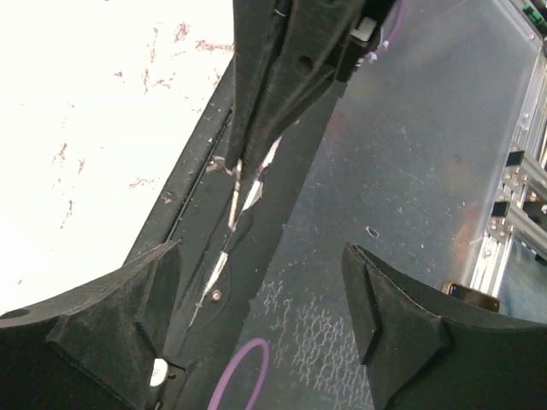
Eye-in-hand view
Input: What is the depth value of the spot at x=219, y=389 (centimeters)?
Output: 38.9 cm
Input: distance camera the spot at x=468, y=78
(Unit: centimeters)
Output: 60.0 cm
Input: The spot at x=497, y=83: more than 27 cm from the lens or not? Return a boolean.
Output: true
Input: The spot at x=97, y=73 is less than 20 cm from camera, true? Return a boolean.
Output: false
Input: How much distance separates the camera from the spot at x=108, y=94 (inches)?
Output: 13.6 in
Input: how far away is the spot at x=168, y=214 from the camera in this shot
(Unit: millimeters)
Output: 372 mm
